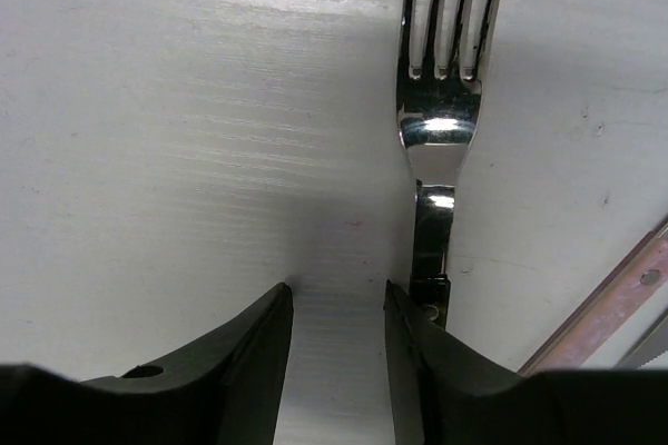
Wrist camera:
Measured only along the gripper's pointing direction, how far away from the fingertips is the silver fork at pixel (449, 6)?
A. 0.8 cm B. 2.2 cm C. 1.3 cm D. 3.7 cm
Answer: D. 3.7 cm
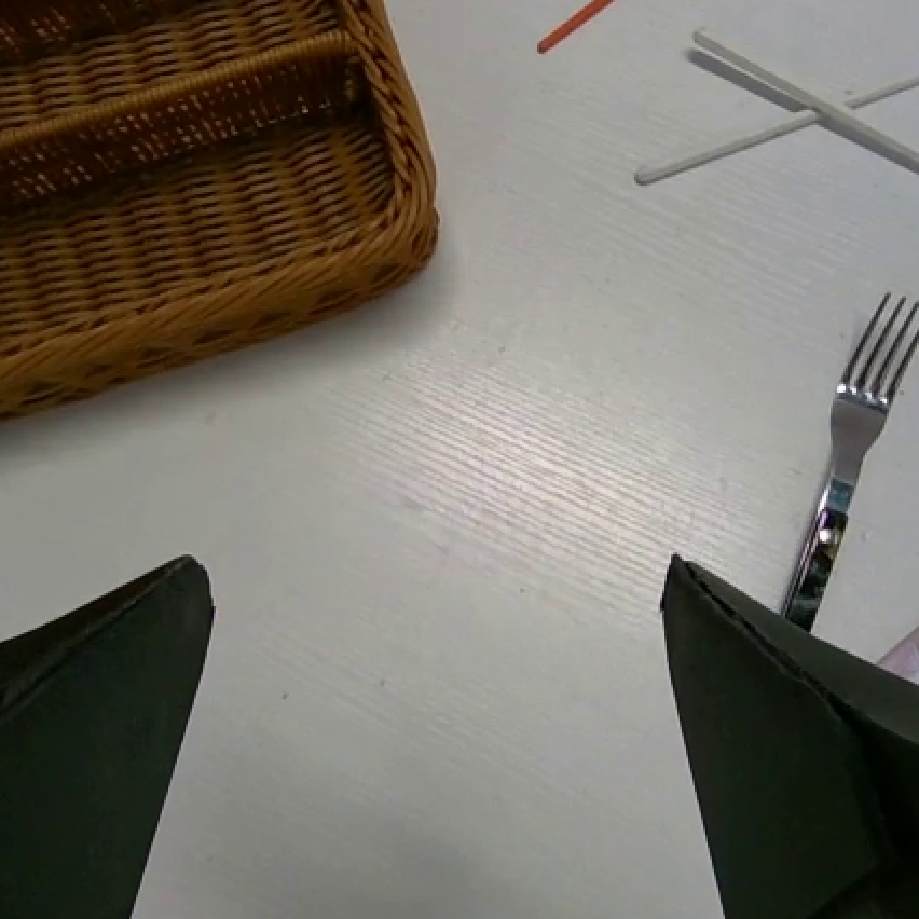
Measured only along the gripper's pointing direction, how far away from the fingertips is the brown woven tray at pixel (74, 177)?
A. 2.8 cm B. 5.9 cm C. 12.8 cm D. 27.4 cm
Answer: D. 27.4 cm
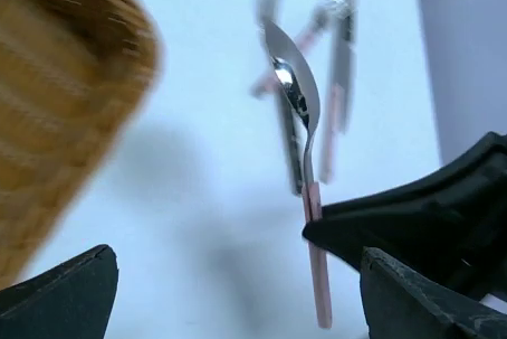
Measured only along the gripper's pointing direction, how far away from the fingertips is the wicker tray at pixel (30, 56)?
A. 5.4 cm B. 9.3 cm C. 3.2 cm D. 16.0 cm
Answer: D. 16.0 cm
